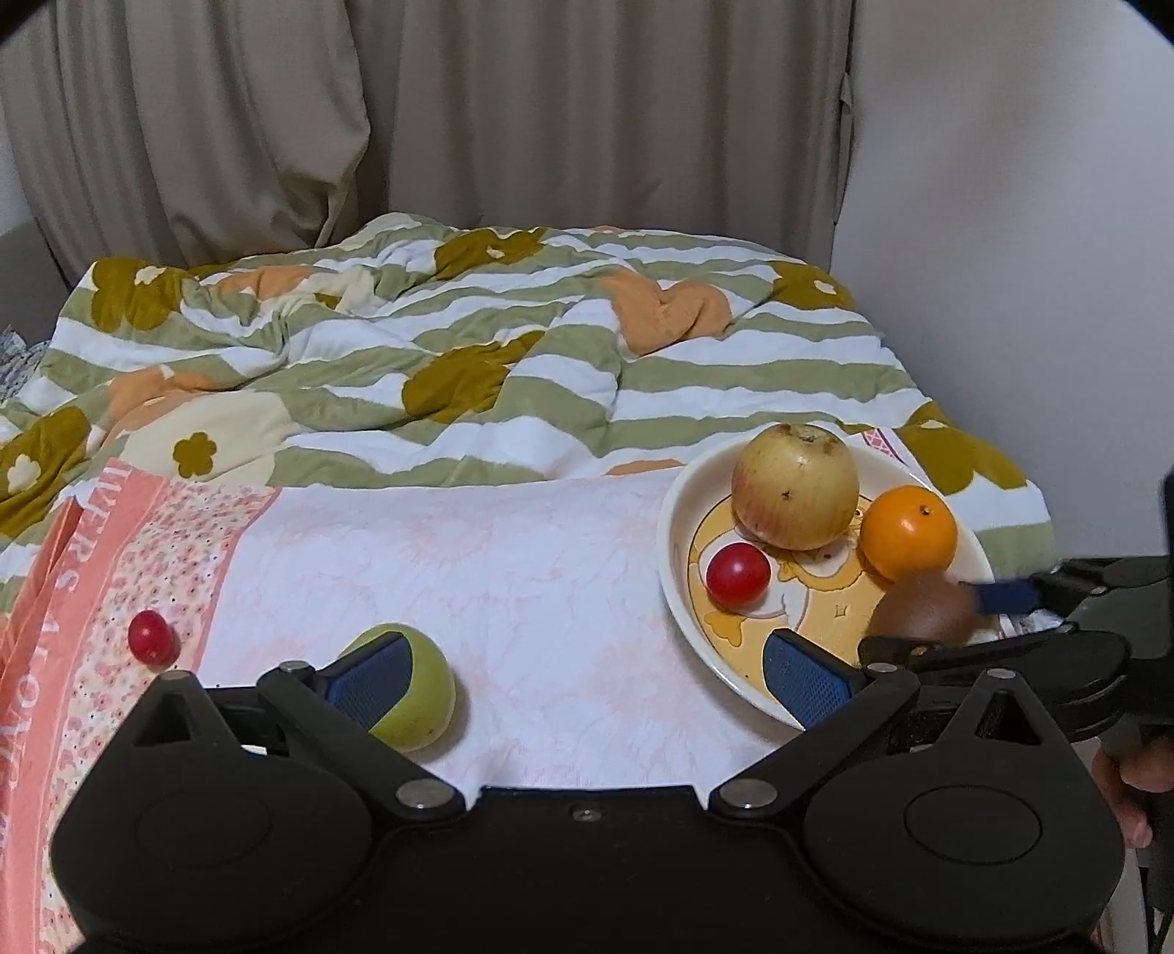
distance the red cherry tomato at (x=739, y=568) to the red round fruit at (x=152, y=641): 322 mm.
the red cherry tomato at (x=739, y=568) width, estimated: 33 mm.
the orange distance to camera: 259 mm.
